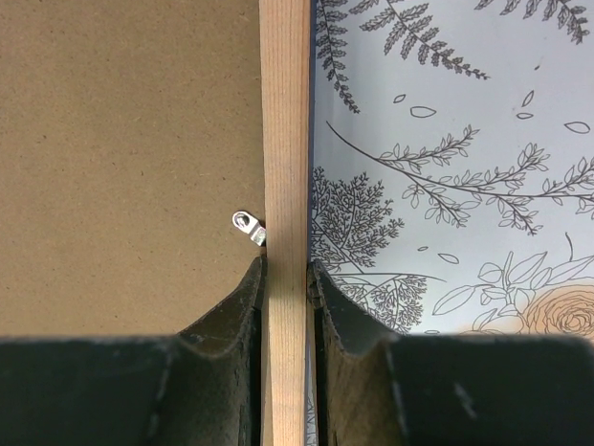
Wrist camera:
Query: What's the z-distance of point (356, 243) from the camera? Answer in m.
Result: roughly 0.154 m
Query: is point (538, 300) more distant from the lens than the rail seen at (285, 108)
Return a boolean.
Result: true
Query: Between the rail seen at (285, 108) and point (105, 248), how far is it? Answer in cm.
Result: roughly 10.2 cm
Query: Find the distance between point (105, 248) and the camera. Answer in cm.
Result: roughly 16.4 cm
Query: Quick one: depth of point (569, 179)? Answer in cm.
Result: roughly 13.3 cm
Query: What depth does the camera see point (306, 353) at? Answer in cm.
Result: roughly 16.4 cm
